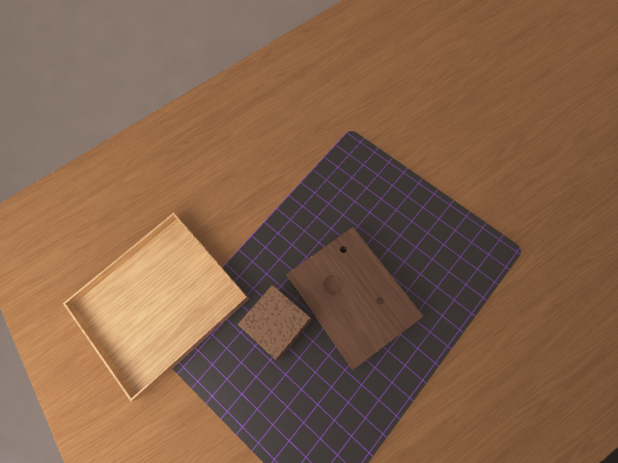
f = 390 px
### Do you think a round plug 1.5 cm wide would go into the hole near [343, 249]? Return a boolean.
false

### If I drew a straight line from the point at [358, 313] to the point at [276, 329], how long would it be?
11.1 cm

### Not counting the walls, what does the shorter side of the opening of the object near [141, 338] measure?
16.6 cm

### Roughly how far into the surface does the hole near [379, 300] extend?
0.5 cm

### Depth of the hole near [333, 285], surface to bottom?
0.5 cm

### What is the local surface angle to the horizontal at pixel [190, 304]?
0 degrees

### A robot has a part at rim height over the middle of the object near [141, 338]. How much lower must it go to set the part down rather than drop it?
1.7 cm

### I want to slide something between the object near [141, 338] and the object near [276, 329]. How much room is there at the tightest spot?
2.1 cm

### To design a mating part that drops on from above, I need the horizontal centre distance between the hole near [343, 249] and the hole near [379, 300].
8.6 cm

